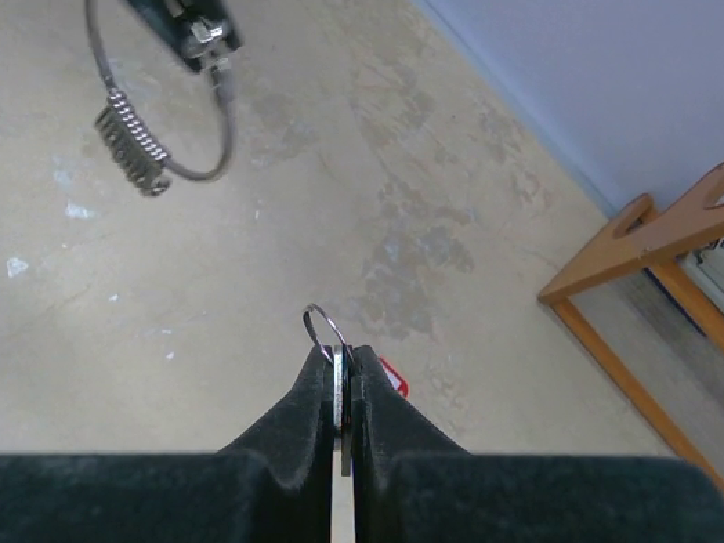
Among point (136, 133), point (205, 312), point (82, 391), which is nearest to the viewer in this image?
point (136, 133)

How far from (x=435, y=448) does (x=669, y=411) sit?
613mm

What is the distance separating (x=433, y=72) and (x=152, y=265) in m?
0.386

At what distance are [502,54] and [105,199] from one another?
479 millimetres

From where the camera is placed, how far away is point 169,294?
48.4cm

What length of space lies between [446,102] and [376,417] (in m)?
0.591

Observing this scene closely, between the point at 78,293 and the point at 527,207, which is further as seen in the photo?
the point at 527,207

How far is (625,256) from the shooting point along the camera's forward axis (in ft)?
1.542

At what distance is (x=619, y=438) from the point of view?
557 millimetres

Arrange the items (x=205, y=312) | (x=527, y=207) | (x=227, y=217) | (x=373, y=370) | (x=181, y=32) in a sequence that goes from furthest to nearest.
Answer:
(x=527, y=207), (x=227, y=217), (x=205, y=312), (x=181, y=32), (x=373, y=370)

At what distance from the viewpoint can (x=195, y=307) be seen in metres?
0.486

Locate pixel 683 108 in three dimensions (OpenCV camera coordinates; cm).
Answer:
(31.7, -16.1, 54.7)

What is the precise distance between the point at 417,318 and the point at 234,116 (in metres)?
0.276

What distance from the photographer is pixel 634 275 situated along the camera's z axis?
0.627 meters

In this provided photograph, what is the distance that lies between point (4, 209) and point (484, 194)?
0.472 m

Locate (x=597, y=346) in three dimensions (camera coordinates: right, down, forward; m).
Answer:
(0.245, 0.078, 0.565)

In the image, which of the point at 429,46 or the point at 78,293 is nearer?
the point at 78,293

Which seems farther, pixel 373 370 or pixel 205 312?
pixel 205 312

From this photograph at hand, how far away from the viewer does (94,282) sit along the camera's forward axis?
47.0 centimetres

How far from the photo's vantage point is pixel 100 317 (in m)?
0.462

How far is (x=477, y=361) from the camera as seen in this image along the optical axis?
1.780 feet

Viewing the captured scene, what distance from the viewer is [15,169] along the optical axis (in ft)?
1.583

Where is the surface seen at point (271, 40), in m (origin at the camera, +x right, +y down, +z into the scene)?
(-0.099, -0.250, 0.597)
